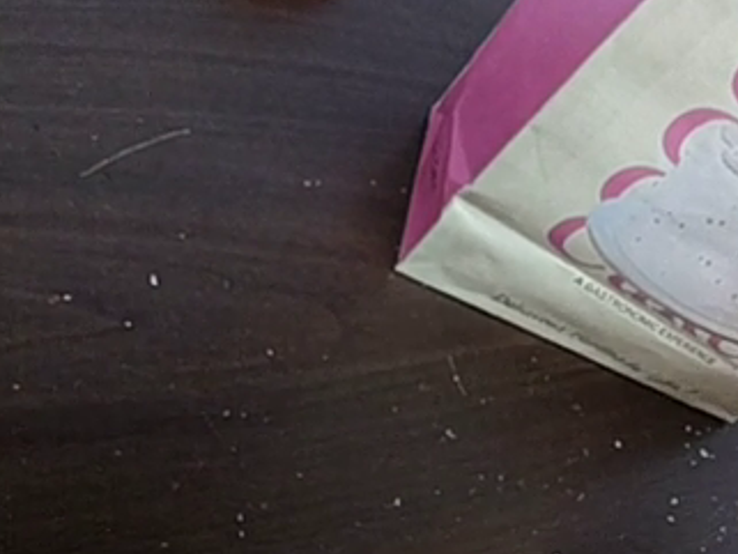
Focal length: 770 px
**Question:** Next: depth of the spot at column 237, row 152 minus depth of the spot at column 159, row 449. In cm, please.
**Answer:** Looks like 8.0 centimetres.

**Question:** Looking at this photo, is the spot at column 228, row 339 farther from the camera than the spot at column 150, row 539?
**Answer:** yes

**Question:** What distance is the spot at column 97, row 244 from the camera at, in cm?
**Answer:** That's 28.2 centimetres.

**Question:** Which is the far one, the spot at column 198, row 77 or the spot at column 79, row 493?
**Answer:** My answer is the spot at column 198, row 77.

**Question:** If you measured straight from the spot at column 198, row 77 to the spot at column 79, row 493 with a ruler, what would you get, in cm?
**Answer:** Close to 19.8 centimetres.

